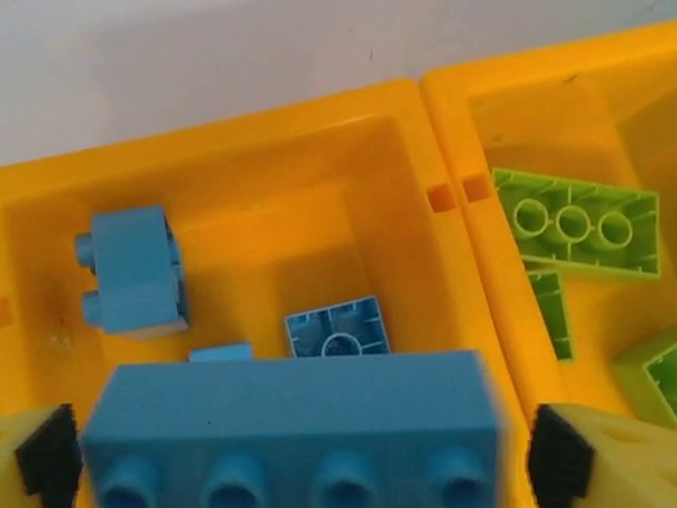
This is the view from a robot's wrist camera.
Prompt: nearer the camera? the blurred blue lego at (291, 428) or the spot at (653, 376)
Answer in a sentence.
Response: Of the blurred blue lego at (291, 428) and the spot at (653, 376), the one in front from the camera's view is the blurred blue lego at (291, 428).

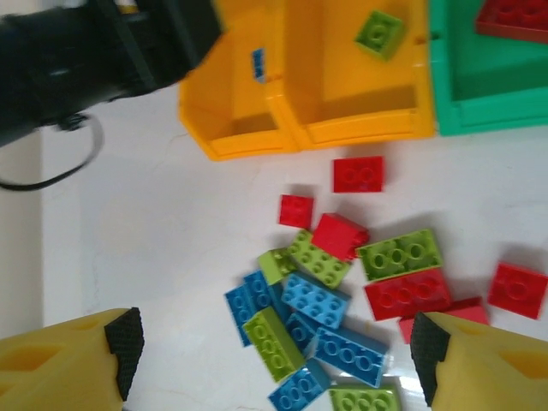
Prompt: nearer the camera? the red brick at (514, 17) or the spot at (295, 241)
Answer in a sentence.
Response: Of the red brick at (514, 17) and the spot at (295, 241), the one in front from the camera's view is the red brick at (514, 17).

